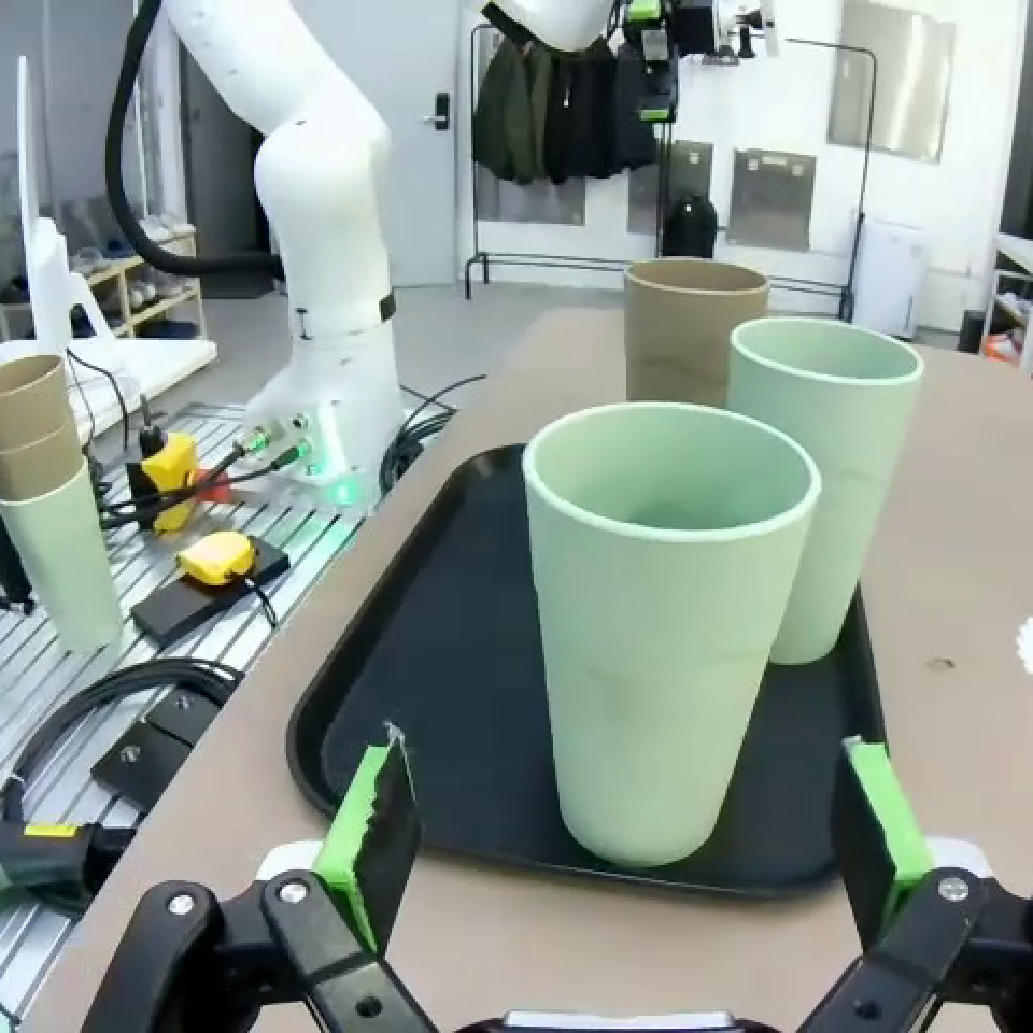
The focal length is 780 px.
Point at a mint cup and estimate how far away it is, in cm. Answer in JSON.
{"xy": [668, 506], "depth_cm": 27.3}
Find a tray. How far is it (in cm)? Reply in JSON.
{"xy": [437, 657], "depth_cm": 38.3}
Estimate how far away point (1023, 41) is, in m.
2.960
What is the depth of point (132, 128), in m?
2.669
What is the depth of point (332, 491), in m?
0.782
